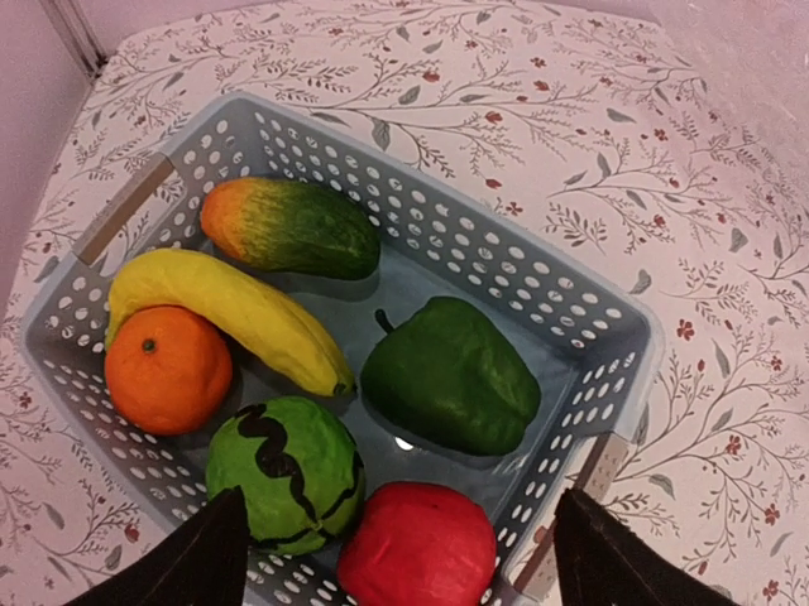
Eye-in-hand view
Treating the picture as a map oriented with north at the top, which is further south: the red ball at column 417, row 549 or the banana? the red ball
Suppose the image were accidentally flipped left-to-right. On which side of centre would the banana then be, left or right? right
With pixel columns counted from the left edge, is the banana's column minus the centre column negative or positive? negative
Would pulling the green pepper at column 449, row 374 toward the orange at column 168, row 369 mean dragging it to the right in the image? no
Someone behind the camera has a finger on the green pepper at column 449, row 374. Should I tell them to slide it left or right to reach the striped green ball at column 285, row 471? left
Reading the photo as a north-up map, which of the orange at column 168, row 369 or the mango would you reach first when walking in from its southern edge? the orange
